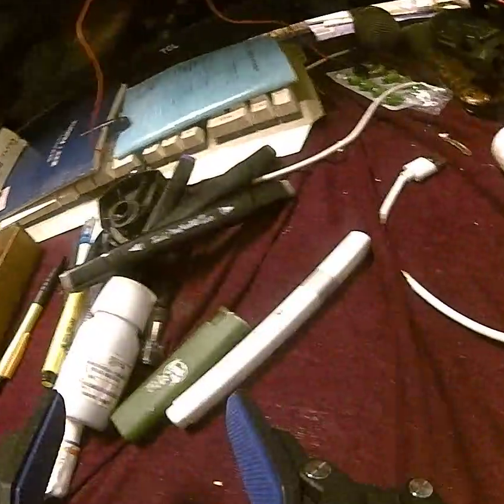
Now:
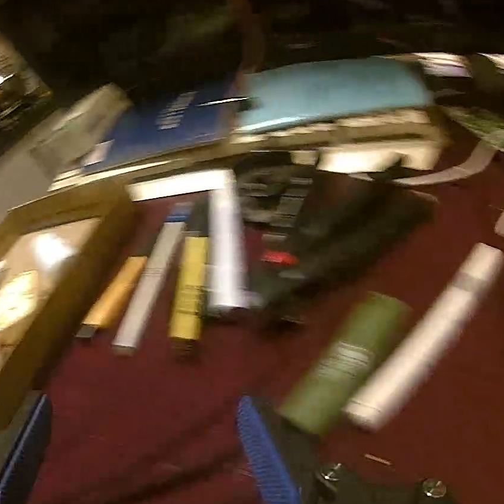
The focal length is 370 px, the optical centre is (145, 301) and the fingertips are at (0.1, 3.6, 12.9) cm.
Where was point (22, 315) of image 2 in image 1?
out of view
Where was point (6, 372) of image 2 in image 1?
out of view
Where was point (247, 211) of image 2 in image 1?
[112, 243]
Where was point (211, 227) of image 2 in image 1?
[82, 265]
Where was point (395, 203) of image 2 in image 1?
[241, 206]
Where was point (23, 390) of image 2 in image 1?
out of view
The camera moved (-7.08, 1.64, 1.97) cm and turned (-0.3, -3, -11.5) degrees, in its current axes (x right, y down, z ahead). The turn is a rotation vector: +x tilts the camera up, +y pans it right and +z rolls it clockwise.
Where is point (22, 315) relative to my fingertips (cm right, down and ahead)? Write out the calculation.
Match in image 1: out of view, so can't triangulate
Depth ~ 28.2 cm
Right of the camera ~ -9.8 cm
Down from the camera ~ 1.1 cm
From the fingertips = (right, down, depth) - fingertips = (-9.8, 1.1, 28.2) - (0.1, 3.6, 12.9) = (-9.9, -2.5, 15.3) cm
Between the fingers? no
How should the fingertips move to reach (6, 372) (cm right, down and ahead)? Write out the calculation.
Match in image 1: out of view, so can't triangulate
Depth ~ 22.6 cm
Right of the camera ~ -9.1 cm
Down from the camera ~ 4.7 cm
From the fingertips = (right, down, depth) - fingertips = (-9.1, 4.7, 22.6) - (0.1, 3.6, 12.9) = (-9.2, 1.1, 9.7) cm
Between the fingers? no
